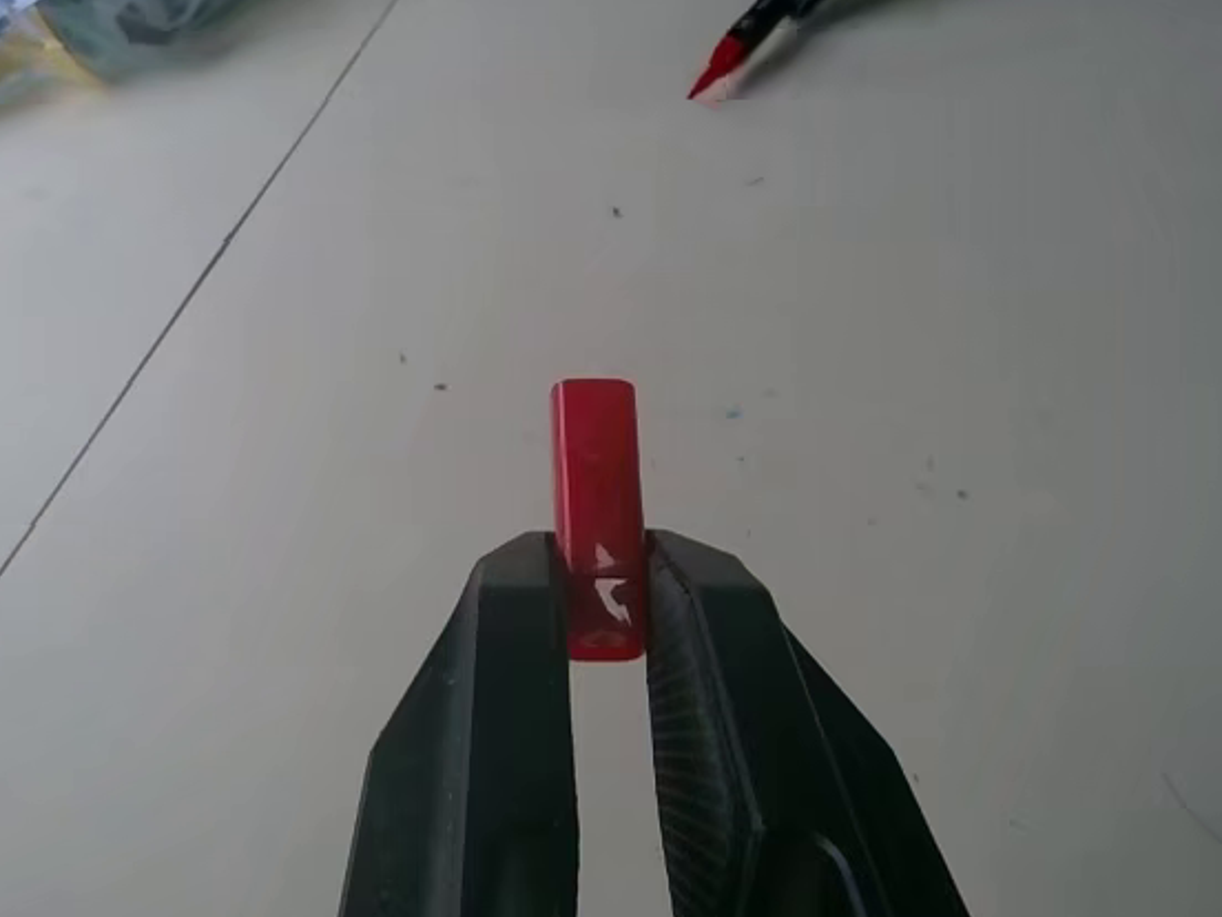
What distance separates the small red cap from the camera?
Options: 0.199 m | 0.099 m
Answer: 0.099 m
